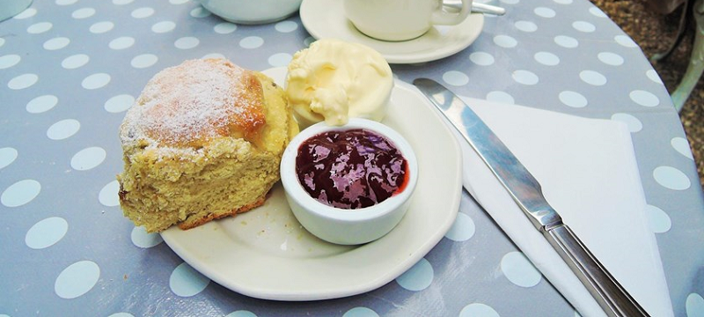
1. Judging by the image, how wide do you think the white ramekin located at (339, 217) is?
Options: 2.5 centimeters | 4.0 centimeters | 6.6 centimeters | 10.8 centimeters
6.6 centimeters
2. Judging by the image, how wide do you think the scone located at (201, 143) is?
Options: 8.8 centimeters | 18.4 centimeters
8.8 centimeters
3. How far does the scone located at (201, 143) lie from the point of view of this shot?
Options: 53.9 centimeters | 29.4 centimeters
29.4 centimeters
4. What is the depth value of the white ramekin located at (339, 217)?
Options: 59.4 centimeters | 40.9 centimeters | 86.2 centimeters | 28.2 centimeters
28.2 centimeters
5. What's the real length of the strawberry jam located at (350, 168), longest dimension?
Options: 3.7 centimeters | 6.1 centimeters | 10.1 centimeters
6.1 centimeters
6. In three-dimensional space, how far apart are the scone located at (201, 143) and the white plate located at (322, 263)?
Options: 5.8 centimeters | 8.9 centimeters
8.9 centimeters
